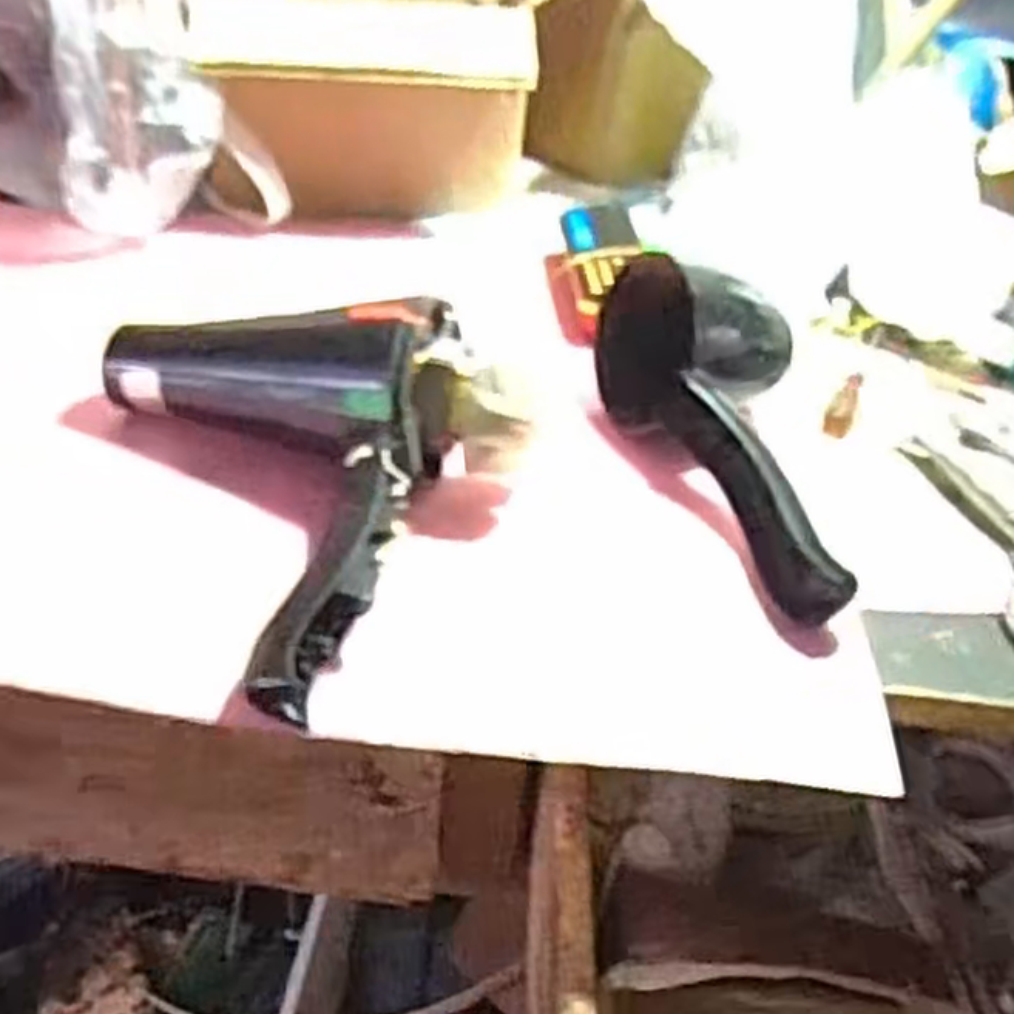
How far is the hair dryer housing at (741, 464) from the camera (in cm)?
52.4
